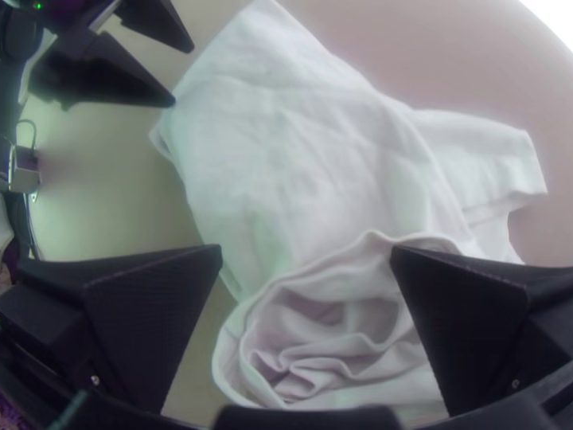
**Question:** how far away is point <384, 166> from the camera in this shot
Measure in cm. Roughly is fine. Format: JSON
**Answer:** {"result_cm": 12}

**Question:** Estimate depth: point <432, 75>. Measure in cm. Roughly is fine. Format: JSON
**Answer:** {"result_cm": 18}

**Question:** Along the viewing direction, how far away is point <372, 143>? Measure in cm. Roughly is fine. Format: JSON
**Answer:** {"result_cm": 12}

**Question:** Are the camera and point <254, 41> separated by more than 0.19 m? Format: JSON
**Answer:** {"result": false}

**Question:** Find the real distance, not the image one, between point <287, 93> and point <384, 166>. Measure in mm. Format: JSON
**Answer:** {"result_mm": 59}

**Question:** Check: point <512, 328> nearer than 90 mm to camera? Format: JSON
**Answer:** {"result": true}

